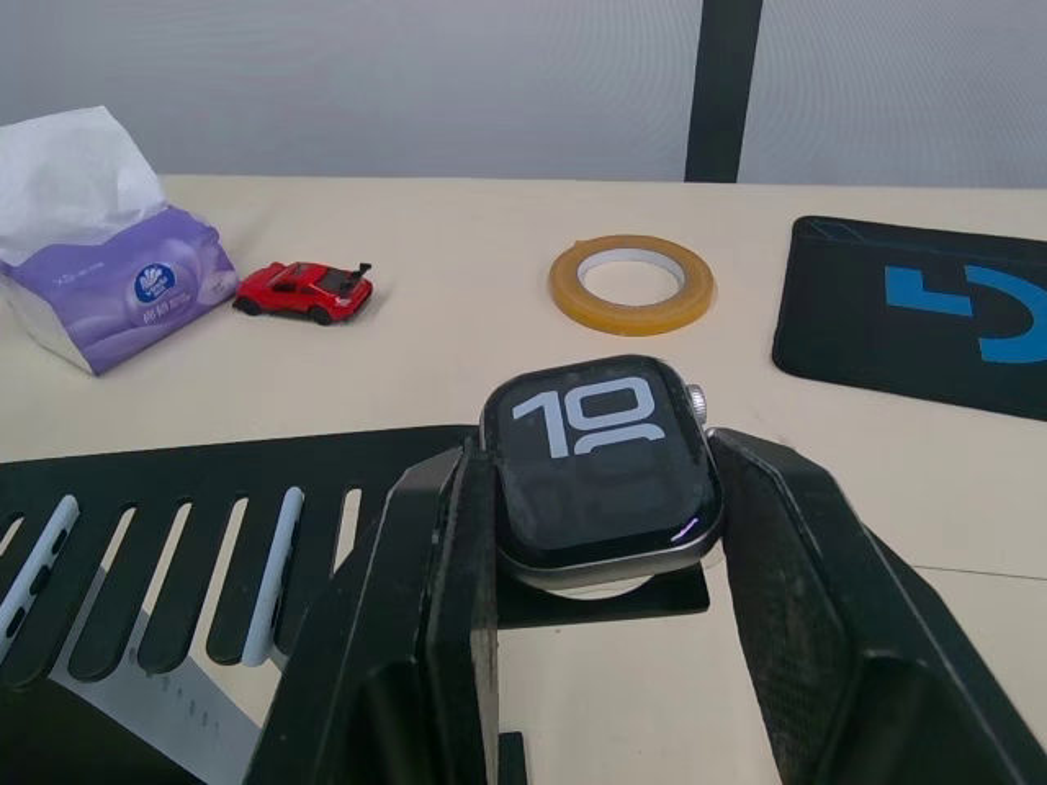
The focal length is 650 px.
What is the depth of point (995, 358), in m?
0.376
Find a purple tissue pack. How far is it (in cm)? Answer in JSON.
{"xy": [95, 303], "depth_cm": 39.6}
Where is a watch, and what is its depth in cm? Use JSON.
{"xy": [609, 483], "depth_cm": 9.0}
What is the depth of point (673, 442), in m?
0.094
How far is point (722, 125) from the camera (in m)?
0.663
